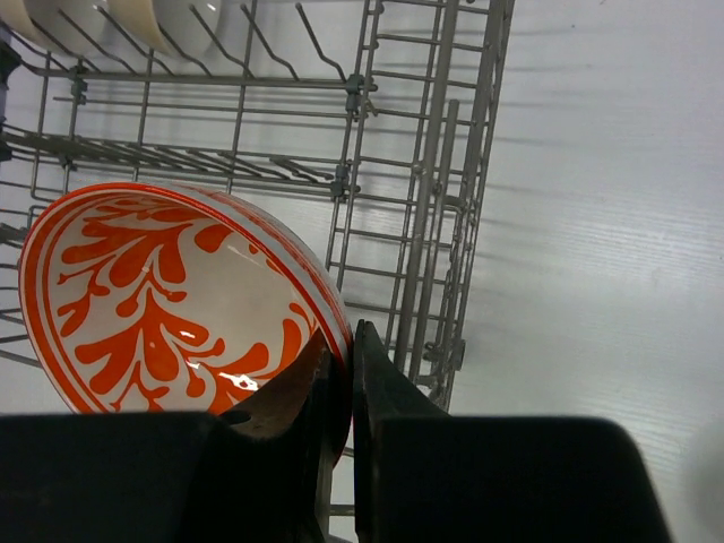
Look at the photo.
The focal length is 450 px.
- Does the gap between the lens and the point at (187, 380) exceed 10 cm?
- yes
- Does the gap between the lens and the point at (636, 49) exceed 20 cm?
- yes
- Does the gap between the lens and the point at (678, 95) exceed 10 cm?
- yes
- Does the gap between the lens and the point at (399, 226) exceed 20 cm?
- yes
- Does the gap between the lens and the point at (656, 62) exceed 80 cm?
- no
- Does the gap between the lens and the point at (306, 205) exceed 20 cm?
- yes
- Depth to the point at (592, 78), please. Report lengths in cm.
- ~34.9 cm
